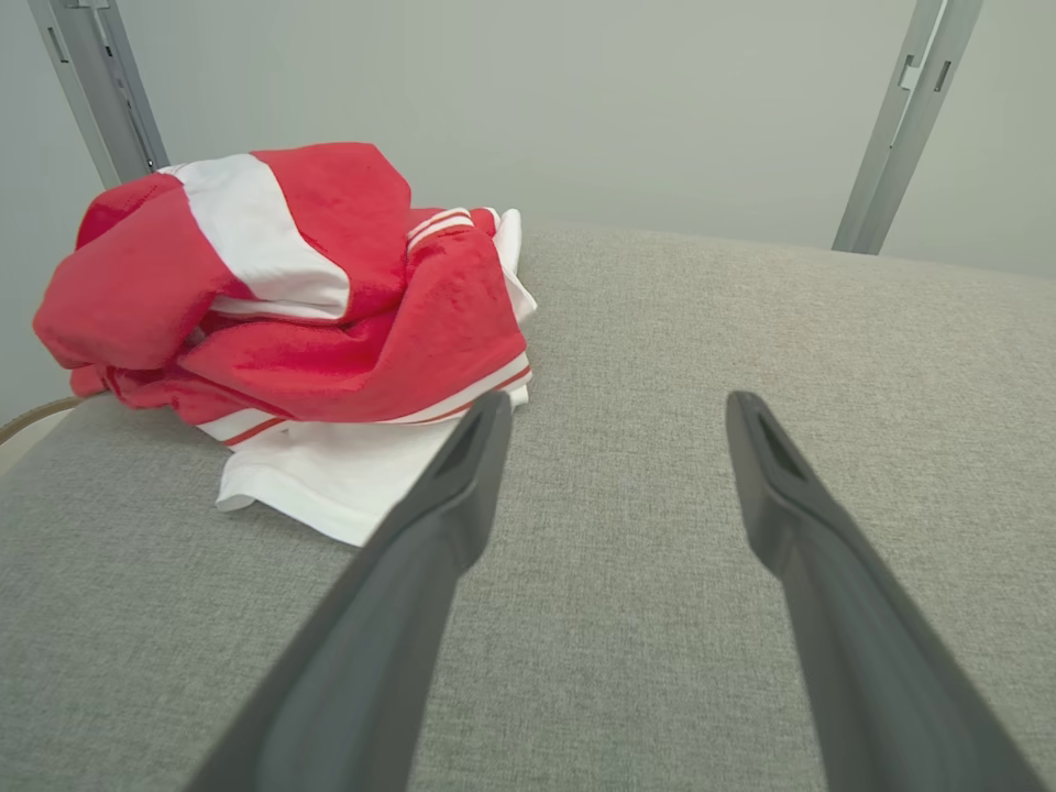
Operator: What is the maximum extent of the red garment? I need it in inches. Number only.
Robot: 7.6
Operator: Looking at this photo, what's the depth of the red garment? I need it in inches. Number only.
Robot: 8.6
